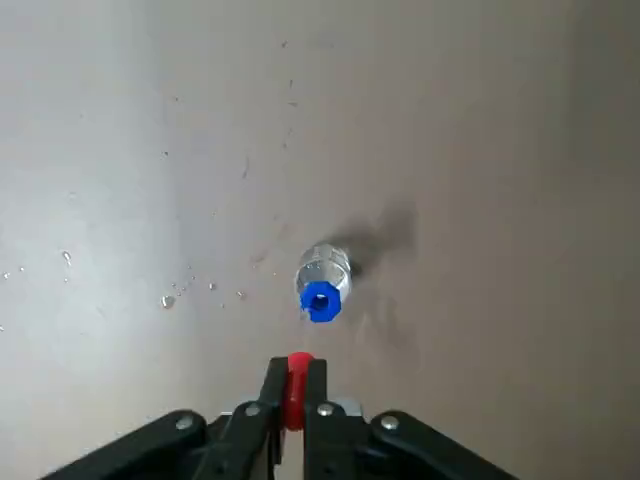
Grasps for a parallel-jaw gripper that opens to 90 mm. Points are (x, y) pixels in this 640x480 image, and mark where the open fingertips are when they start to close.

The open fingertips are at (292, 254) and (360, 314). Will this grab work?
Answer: Yes

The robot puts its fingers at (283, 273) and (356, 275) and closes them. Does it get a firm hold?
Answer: Yes

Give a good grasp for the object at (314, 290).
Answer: [[303, 250], [345, 325]]

